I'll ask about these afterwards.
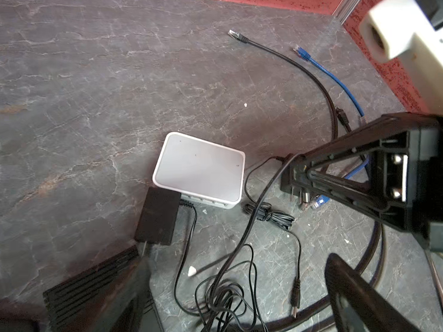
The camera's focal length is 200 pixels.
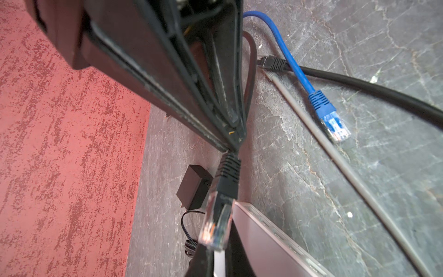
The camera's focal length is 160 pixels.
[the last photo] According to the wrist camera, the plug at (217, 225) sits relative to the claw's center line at 0.012 m up.
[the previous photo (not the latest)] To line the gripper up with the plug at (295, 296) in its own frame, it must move 0.154 m down.
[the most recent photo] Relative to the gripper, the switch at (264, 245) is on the right.
